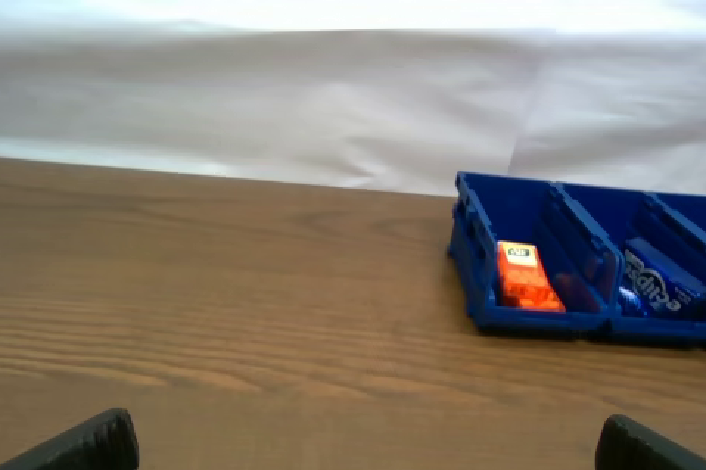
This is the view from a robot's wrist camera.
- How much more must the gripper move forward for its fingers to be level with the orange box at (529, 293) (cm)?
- Around 27.7 cm forward.
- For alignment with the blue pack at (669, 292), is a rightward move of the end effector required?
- Yep.
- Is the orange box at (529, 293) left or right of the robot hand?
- Going by the photo, right.
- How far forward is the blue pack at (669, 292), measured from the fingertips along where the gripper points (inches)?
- About 11.4 in.
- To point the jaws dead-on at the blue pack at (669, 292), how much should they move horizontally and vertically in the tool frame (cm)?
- Shift 24.3 cm right and 12.2 cm down.
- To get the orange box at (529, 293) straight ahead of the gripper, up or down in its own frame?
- It's down in the gripper's frame.
